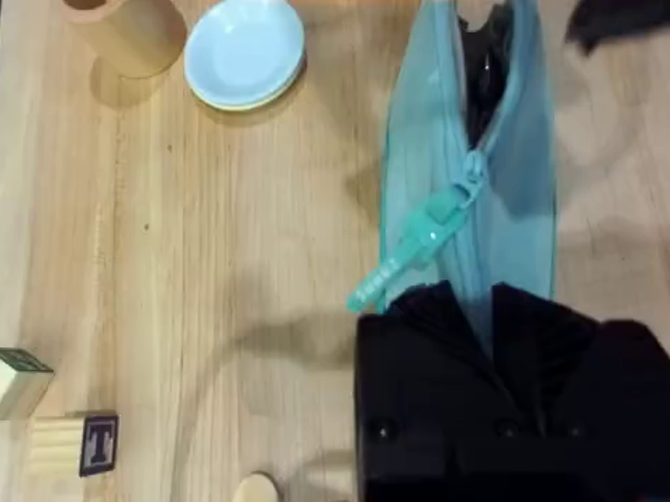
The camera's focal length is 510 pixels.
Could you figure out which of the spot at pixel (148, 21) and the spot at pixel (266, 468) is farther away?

spot at pixel (148, 21)

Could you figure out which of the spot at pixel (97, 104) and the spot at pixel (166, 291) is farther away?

spot at pixel (97, 104)

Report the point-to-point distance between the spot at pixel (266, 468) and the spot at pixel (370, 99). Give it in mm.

219

